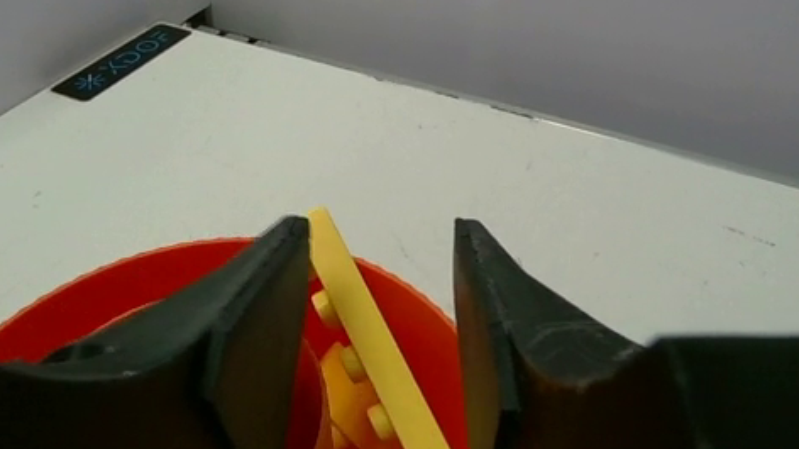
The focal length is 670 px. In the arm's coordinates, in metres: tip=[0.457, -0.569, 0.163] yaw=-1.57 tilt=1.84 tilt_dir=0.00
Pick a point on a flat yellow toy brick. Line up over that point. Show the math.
Flat yellow toy brick: at (383, 387)
Spot straight below the gripper: (380, 313)
Gap right in the picture: about 0.002 m
Gap up in the picture: about -0.014 m
Picture right, in the arm's axes = (cos(yaw), sin(yaw)) = (cos(-1.57), sin(-1.57)) = (0.001, -1.000)
Picture up, in the arm's axes = (-sin(yaw), cos(yaw)) = (1.000, 0.001)
Move = gap right * picture right + gap up * picture up = 0.002 * (0.001, -1.000) + (-0.014) * (1.000, 0.001) = (-0.014, -0.002) m
Target = tip + move = (0.457, -0.569) + (-0.014, -0.002) = (0.443, -0.571) m
Distance to move = sqrt((-0.014)^2 + (-0.002)^2) = 0.014 m
Lined up to begin with (within 0.02 m)? 0.014 < 0.02, so yes
